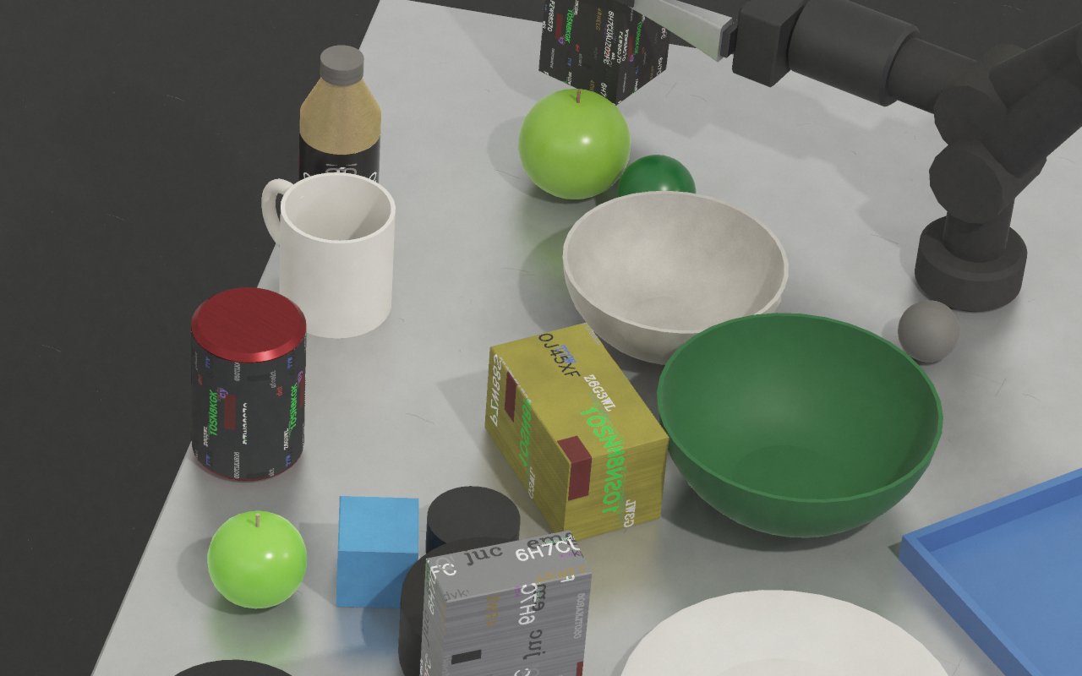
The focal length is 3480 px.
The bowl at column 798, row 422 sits 7.7 feet from the camera.
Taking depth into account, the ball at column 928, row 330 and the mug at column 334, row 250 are 1.3 feet apart.
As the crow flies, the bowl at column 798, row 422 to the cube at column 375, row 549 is 1.1 feet.
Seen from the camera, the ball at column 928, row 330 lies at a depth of 7.8 feet.
